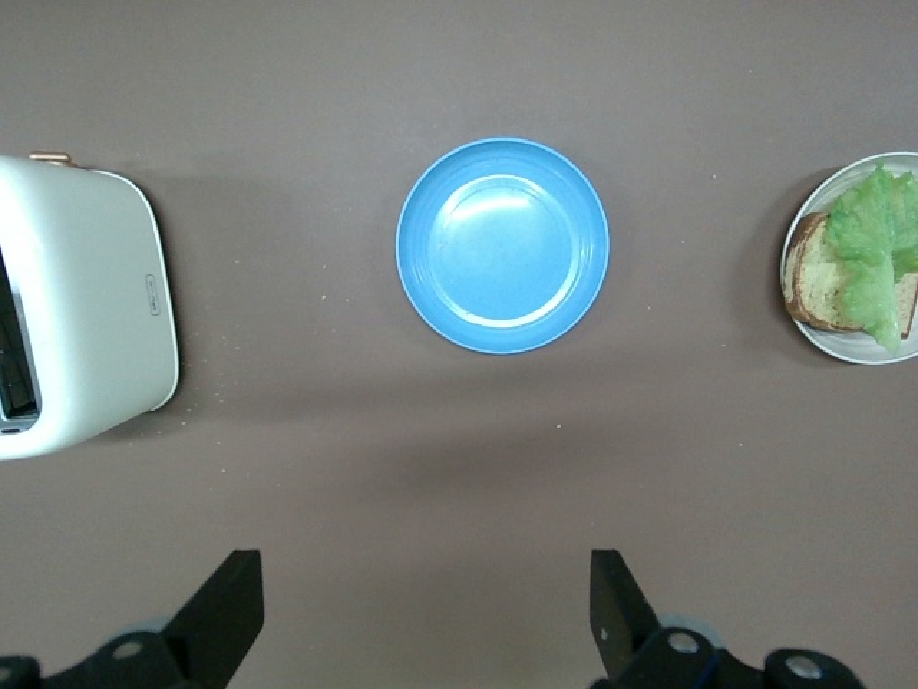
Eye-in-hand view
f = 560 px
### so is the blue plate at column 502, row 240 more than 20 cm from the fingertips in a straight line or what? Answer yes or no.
yes

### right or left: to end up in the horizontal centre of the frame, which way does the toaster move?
right

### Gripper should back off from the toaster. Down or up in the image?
down

